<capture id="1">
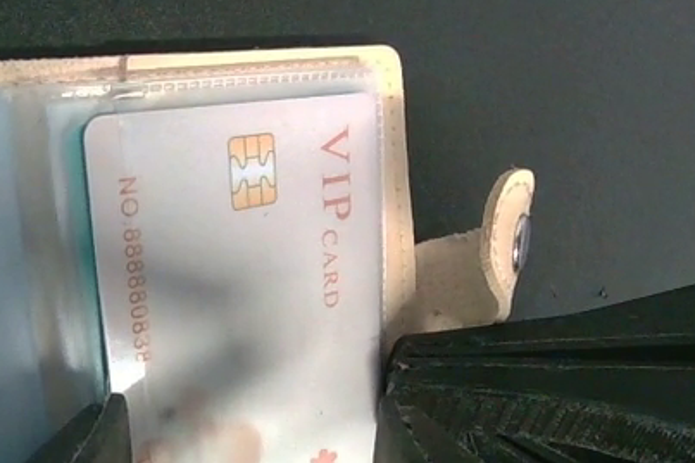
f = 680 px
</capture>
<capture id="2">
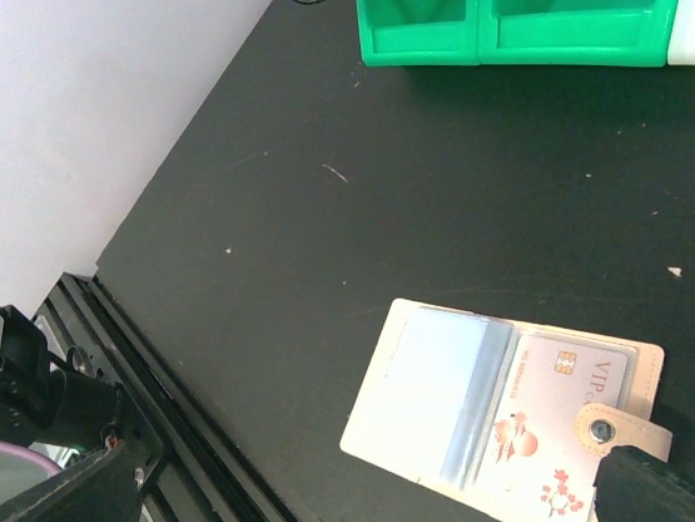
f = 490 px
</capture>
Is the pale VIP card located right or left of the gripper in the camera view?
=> Right.
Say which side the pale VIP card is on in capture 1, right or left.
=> Left.
